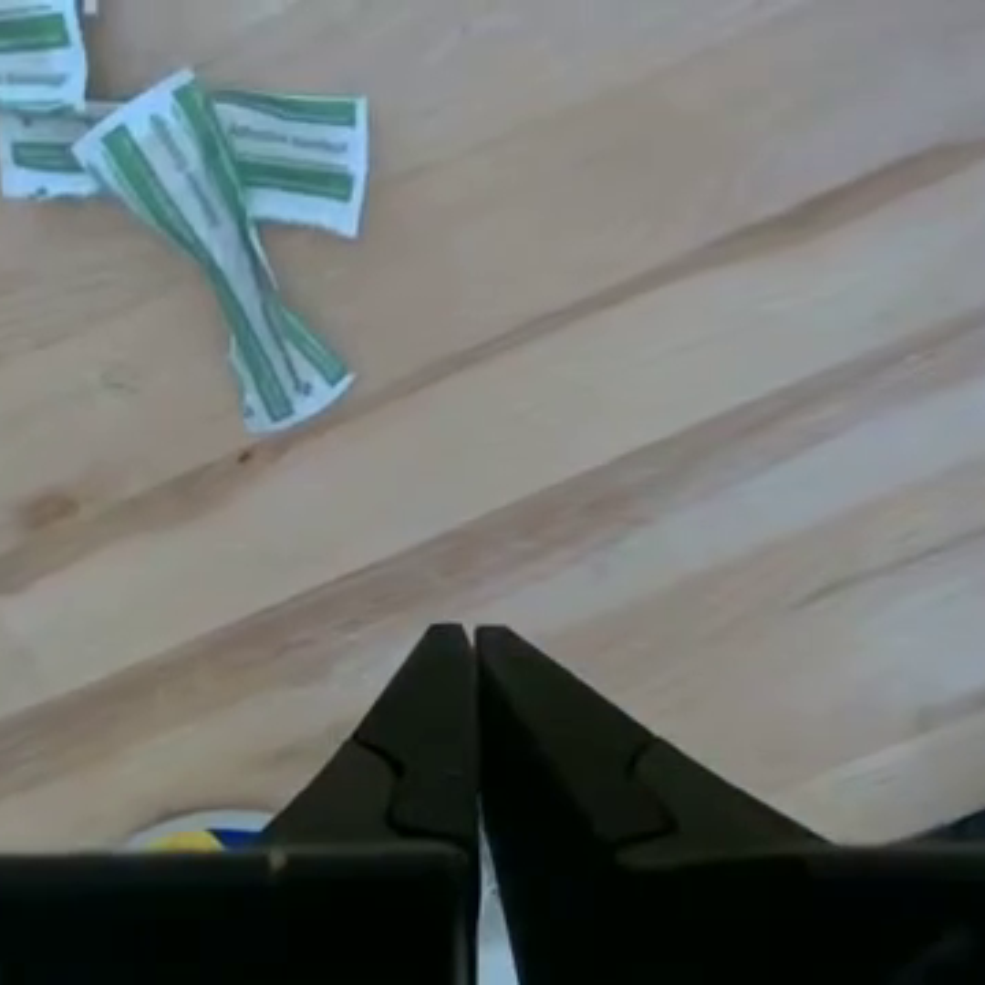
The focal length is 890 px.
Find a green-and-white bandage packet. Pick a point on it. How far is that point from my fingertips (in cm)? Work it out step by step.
Where the fingertips would meet: at (464, 656), depth ≈ 11.0 cm
Green-and-white bandage packet: at (160, 154), depth ≈ 20.7 cm
Forward = object depth − fingertip depth = 20.7 − 11.0 = 9.7 cm
Right of the fingertips ≈ -6.2 cm
Down from the fingertips ≈ -10.0 cm
Distance = √(forward² + right² + down²) = √(9.7² + (-6.2)² + (-10.0)²) = 15.2 cm
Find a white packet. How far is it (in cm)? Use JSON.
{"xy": [299, 135], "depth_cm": 21.3}
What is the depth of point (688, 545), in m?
0.27
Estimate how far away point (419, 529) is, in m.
0.26
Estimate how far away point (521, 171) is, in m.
0.23
